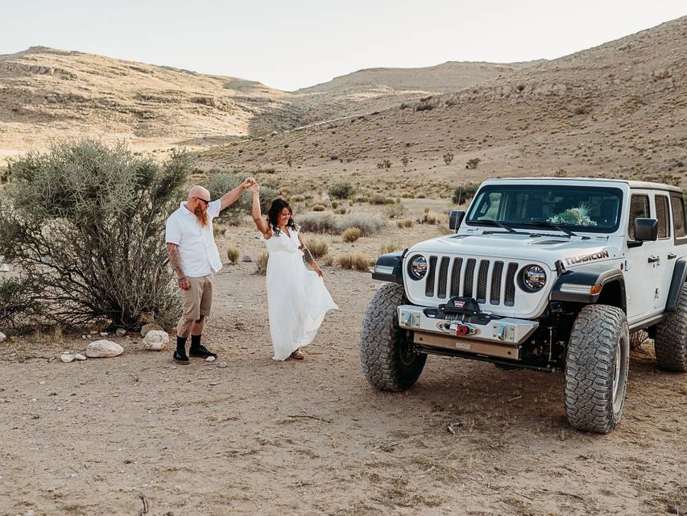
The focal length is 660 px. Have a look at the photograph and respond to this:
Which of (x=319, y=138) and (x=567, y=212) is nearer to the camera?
(x=567, y=212)

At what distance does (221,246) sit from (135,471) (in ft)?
42.9

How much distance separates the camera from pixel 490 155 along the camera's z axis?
54.8 metres

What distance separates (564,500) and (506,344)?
125cm

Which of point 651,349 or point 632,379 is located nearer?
point 632,379

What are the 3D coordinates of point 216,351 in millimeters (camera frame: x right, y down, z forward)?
(-1545, 1129, 8015)

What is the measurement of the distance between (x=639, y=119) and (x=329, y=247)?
4700 centimetres

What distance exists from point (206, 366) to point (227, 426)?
6.29 ft

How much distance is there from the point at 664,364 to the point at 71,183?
7049 mm

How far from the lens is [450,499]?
4.19 metres

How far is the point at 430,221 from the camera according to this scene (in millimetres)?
23596

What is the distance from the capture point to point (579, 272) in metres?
5.06

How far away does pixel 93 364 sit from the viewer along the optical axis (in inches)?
283

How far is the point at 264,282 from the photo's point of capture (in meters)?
12.9

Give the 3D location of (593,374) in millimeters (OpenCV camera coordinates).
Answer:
(1883, 878, 4995)

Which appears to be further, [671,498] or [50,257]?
[50,257]

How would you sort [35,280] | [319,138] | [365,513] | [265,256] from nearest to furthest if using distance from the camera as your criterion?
[365,513]
[35,280]
[265,256]
[319,138]

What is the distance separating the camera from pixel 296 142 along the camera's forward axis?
240 feet

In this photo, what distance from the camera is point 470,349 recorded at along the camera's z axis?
205 inches

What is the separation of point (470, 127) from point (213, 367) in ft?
203

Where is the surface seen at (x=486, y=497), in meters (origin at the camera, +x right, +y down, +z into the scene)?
(0.91, 1.53, 4.21)

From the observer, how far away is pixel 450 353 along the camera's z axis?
545 centimetres

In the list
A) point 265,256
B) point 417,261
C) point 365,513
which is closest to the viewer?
point 365,513
